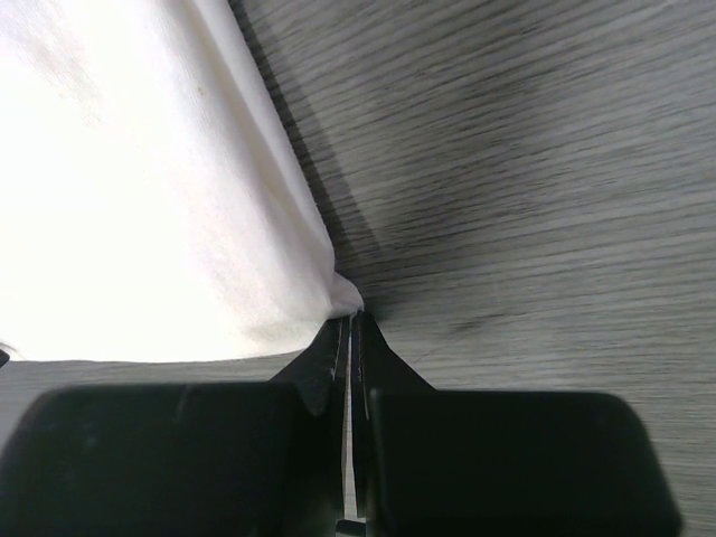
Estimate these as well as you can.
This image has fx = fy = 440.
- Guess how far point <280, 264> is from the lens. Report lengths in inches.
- 5.3 inches
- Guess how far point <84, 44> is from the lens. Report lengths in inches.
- 4.5 inches
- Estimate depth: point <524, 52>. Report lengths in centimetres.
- 8.9 centimetres
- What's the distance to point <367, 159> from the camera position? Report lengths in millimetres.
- 116 millimetres
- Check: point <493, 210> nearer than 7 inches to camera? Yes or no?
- yes
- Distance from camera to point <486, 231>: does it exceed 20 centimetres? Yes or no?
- no
